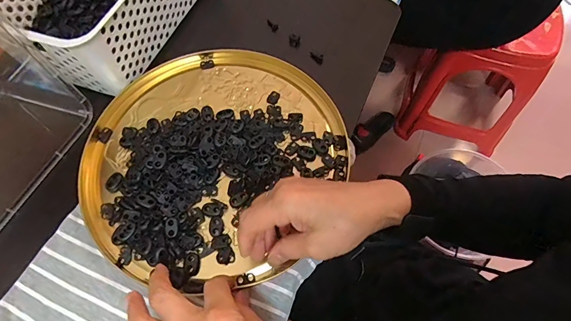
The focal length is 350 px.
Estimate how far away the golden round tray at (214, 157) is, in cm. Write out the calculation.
Edges: (79, 171), (350, 171)
Actual size ≈ 30.9 cm
Size in the image = 350 - 79 = 271 px
Distance from the camera = focal length * actual size / size in the image = 350 * 30.9 / 271 = 39.9 cm
